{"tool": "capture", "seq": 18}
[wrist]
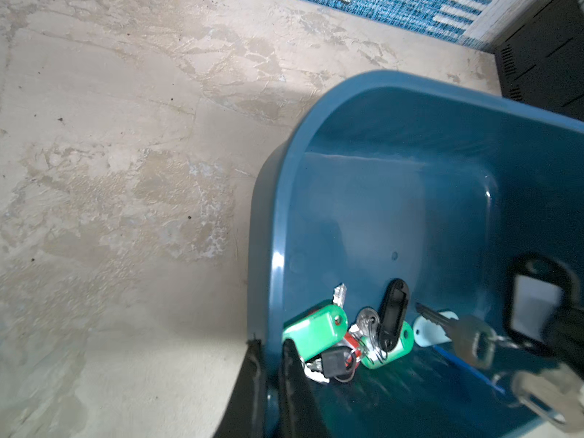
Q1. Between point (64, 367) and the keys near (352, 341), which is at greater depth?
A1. the keys near (352, 341)

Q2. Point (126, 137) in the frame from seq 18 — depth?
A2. 177 mm

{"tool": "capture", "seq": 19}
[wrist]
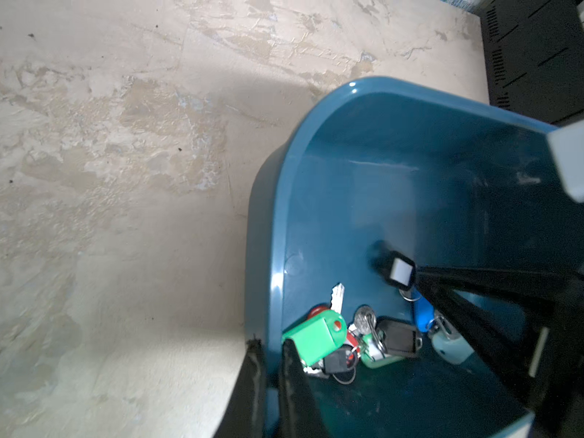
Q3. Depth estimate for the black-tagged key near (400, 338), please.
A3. 189 mm

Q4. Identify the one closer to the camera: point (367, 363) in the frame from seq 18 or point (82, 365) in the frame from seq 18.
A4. point (82, 365) in the frame from seq 18

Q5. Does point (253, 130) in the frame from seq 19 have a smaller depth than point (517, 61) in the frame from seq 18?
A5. yes

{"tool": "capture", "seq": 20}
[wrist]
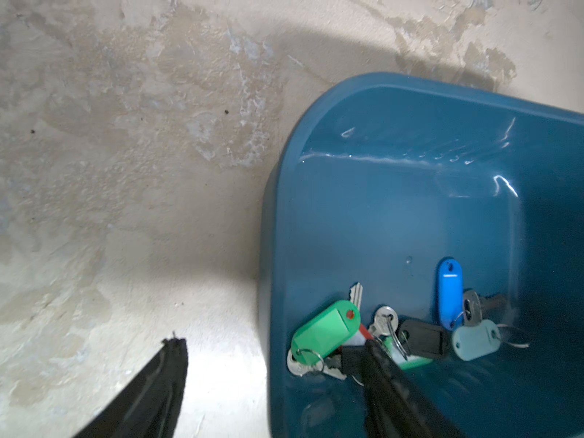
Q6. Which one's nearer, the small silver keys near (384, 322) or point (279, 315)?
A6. point (279, 315)

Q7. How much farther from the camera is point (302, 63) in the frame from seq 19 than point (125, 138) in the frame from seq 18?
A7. 55 mm

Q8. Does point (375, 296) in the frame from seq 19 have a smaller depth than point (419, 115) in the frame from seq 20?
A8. no

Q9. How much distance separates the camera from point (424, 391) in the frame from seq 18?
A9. 174 mm

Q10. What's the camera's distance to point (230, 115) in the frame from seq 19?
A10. 188 mm

